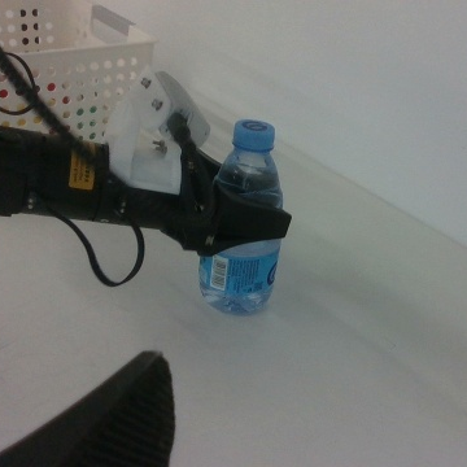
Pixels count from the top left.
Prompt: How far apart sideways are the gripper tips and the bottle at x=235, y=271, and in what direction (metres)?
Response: left by 0.069

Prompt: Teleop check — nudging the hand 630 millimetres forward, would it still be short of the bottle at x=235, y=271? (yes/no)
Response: no

